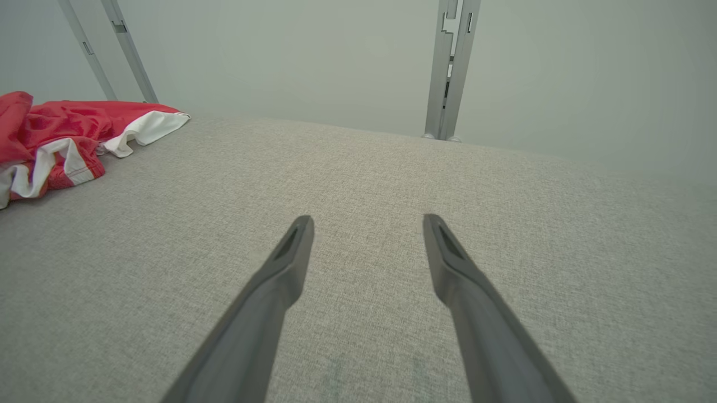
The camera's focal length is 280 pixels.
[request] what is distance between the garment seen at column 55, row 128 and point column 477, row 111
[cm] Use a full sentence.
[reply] The distance separating the garment seen at column 55, row 128 and point column 477, row 111 is roughly 70.7 cm.
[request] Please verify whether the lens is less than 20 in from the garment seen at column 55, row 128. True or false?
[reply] true
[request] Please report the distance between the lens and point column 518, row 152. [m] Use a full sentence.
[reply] Looking through the camera, point column 518, row 152 is about 0.366 m away.
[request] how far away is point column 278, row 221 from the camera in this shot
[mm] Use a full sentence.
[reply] Looking through the camera, point column 278, row 221 is about 242 mm away.
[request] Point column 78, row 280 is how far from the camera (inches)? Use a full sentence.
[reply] The estimated depth of point column 78, row 280 from the camera is 8.1 in.
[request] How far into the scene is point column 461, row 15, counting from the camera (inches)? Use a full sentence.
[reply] The estimated depth of point column 461, row 15 from the camera is 20.9 in.
